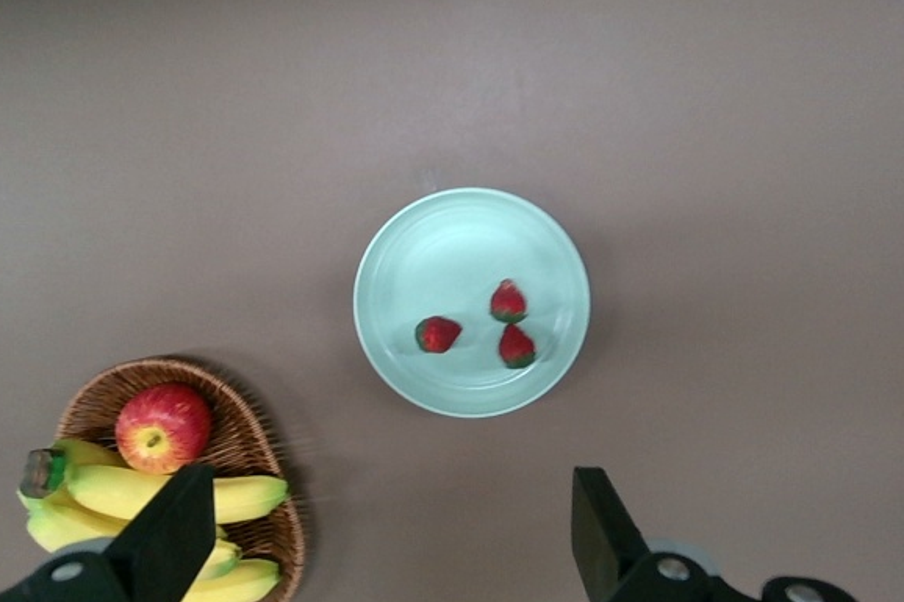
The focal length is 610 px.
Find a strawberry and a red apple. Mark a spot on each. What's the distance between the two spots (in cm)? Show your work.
Strawberry: at (516, 349), depth ≈ 50.9 cm
Red apple: at (163, 424), depth ≈ 50.2 cm
Offset in the image plane ≈ 30.1 cm
Depth offset = 50.9 - 50.2 = 0.7 cm
Total distance = √(offset in the image plane² + depth offset²) = √(30.1² + 0.7²) = 30.1 cm
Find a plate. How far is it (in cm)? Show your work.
Position in the image: (444, 252)
Edges: (354, 302), (590, 302)
Span in the image = 590 - 354 = 236 px
True span ≈ 19.8 cm
Depth = focal length × true span / span in the image = 610 × 19.8 / 236 = 51.2 cm
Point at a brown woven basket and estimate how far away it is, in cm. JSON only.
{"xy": [243, 447], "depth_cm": 55.8}
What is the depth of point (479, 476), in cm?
55.4
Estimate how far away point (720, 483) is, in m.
0.534
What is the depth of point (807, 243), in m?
0.503
